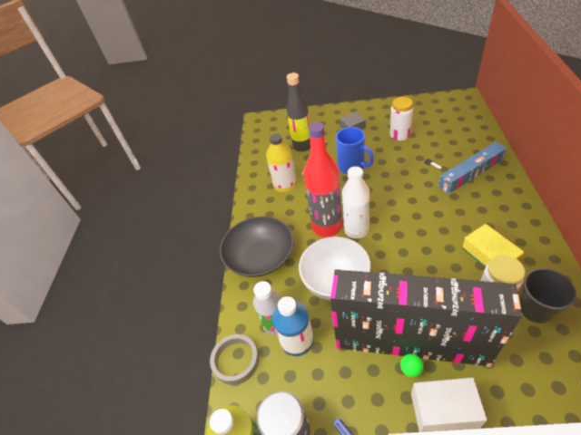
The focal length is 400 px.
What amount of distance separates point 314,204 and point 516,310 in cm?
45.5

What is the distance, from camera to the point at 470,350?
0.69 meters

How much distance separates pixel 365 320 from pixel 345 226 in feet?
1.04

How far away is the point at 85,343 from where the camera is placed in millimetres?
1650

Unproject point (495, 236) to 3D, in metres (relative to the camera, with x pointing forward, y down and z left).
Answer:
(0.862, 0.043, -0.450)

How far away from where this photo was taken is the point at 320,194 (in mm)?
867

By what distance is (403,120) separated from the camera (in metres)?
1.12

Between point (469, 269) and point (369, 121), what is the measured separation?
59.0 cm

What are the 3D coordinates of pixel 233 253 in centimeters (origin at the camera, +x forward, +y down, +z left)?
(97.0, 8.6, 13.4)

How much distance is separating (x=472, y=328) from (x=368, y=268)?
0.25 meters

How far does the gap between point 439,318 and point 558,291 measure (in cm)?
30.7

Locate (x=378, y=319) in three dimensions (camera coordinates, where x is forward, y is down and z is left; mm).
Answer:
(668, 171, -148)

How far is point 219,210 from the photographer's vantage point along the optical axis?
6.680 ft

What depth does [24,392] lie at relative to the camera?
154.8cm

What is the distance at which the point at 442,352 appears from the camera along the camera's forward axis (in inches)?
28.21

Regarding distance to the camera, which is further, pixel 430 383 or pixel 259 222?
pixel 259 222

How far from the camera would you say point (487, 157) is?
1.02 m

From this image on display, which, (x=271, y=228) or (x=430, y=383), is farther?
(x=271, y=228)

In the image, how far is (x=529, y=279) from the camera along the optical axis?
762 mm

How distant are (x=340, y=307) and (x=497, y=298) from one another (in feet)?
0.80
